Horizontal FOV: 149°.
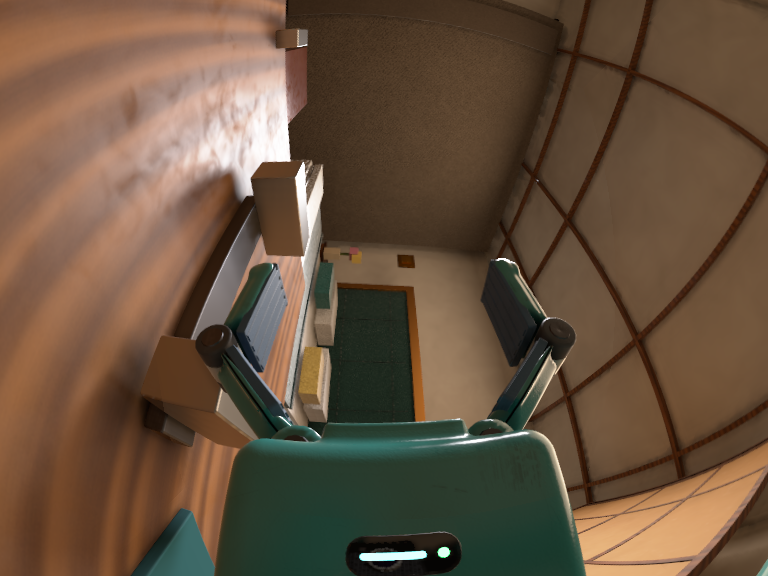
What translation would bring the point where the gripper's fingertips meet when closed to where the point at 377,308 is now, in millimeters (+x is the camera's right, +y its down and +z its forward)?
(-78, 249, 3399)

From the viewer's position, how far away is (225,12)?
0.150m

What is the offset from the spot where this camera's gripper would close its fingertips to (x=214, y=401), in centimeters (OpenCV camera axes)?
(-8.3, 5.9, -1.6)

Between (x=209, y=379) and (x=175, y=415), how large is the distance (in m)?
0.048

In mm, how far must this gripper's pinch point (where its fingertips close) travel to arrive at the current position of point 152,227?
155

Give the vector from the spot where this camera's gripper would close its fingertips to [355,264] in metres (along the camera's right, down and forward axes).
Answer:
(-0.415, -0.338, 4.130)

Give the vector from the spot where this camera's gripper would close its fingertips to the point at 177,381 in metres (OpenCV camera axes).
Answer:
(-0.108, 0.052, -0.014)

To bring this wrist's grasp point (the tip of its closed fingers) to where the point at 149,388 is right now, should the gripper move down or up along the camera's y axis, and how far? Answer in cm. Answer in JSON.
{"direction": "down", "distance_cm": 5.7}

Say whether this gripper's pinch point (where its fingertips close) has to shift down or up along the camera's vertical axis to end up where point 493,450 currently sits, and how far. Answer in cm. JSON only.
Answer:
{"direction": "down", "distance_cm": 3.5}

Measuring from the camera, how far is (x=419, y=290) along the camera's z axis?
13.274ft

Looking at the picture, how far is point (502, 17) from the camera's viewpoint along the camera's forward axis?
191.1cm

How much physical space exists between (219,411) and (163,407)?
0.044 metres

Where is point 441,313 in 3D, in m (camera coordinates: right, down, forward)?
(0.755, 0.335, 3.814)

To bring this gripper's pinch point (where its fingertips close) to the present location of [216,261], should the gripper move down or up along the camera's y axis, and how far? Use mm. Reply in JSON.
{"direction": "up", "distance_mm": 20}

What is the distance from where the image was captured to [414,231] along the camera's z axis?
13.779ft

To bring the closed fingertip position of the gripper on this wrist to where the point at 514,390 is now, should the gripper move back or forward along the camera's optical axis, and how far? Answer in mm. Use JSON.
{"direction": "back", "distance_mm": 61}

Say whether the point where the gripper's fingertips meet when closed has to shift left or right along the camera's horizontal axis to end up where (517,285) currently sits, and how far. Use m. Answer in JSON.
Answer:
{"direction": "right", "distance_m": 0.054}

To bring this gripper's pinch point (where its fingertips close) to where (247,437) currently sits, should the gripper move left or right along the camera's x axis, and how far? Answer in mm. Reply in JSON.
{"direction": "left", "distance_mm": 87}

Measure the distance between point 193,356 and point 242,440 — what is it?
0.074 m

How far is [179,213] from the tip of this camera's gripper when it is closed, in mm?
165
